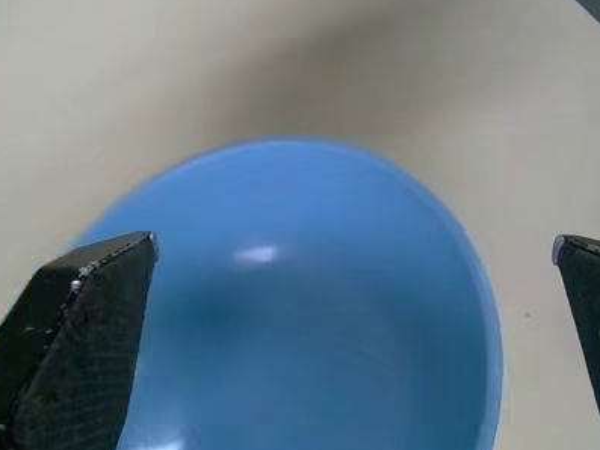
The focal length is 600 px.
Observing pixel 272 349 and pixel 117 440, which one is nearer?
pixel 117 440

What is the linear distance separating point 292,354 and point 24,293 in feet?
0.459

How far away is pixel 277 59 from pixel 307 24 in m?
0.027

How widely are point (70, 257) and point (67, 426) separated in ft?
0.078

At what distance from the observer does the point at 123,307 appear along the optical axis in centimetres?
8.6

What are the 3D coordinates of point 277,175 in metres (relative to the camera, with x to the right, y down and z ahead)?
(-0.008, -0.017, 0.200)

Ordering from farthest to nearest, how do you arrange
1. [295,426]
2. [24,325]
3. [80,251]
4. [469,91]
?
[469,91]
[295,426]
[80,251]
[24,325]

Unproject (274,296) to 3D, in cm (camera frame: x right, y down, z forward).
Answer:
(-0.9, 2.5, 21.2)

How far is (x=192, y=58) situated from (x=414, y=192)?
170 millimetres

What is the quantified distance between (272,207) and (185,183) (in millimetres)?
32

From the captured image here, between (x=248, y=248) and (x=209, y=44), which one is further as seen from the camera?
(x=209, y=44)

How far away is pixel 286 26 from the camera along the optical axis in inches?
11.90

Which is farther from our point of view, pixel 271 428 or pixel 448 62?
pixel 448 62

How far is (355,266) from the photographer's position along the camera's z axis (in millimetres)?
208

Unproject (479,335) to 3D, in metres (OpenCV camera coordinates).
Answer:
(0.044, 0.027, 0.146)

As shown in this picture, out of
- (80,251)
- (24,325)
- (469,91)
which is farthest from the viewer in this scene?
(469,91)

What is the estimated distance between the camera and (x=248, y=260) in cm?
21.6

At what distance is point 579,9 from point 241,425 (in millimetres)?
243

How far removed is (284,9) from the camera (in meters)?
0.309

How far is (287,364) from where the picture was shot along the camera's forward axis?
0.662ft

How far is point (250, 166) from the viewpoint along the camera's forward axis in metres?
0.197

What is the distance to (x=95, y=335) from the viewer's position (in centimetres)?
7.6

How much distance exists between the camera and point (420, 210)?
0.581ft
